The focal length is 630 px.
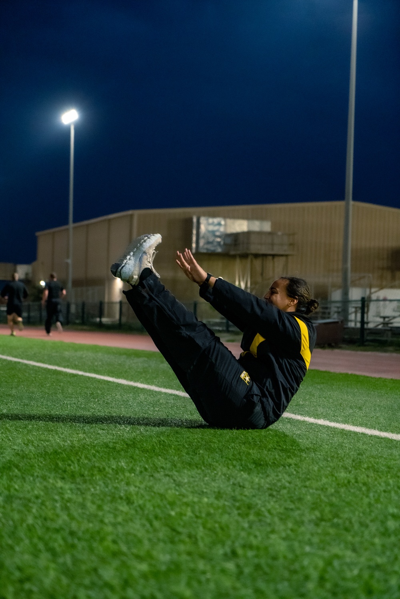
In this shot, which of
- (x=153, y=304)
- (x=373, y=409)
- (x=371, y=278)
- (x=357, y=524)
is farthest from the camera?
(x=371, y=278)

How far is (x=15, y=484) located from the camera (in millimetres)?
2756

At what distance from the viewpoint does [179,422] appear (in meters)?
4.51

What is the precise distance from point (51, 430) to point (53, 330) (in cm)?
2574

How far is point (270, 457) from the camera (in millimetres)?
3359

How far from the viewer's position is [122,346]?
1642 cm

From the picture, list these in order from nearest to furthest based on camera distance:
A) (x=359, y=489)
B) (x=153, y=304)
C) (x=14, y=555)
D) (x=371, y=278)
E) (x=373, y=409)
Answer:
(x=14, y=555)
(x=359, y=489)
(x=153, y=304)
(x=373, y=409)
(x=371, y=278)

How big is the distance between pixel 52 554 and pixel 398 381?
7157 mm

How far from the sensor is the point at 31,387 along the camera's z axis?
6.45m

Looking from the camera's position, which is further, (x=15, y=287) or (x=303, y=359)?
(x=15, y=287)

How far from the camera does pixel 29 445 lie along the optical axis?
3582 mm

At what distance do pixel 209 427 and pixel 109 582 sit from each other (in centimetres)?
238

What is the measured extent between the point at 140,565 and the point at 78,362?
8.02 m

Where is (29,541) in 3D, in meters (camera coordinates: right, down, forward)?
(-0.57, 0.81, 2.09)

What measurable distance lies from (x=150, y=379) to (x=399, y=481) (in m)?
4.89

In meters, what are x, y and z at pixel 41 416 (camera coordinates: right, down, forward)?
(-1.17, 0.87, 4.63)

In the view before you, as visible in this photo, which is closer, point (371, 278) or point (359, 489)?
point (359, 489)

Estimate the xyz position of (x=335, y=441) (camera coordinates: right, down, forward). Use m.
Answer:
(0.85, 0.89, 3.94)

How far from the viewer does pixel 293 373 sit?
13.1ft

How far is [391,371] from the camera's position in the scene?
10.7 m

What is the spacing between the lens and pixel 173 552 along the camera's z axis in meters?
2.03

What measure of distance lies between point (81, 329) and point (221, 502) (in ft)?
90.3

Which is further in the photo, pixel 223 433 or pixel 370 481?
pixel 223 433
